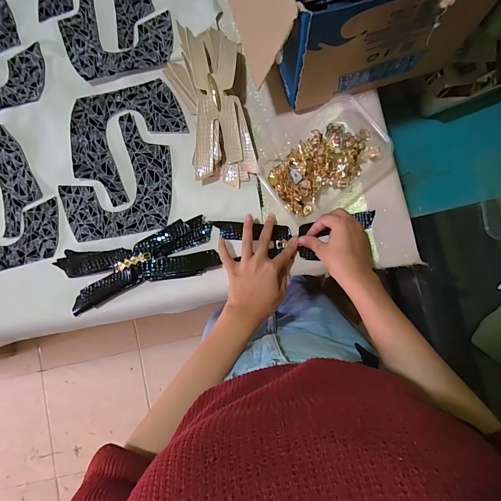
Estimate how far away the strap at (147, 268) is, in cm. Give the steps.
Opposite edges: (67, 276), (212, 227)
True span ≈ 23.9 cm
Apparent span = √((212 - 67)² + (276 - 227)²) = 153 px
Focal length ≈ 310 px
Depth = focal length · true span / apparent span = 310 · 23.9 / 153 = 48.4 cm
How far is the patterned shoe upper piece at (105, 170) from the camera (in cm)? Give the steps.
Opposite edges: (123, 88), (123, 236)
True span ≈ 23.8 cm
Apparent span = 236 - 88 = 148 px
Depth = focal length · true span / apparent span = 310 · 23.8 / 148 = 49.9 cm
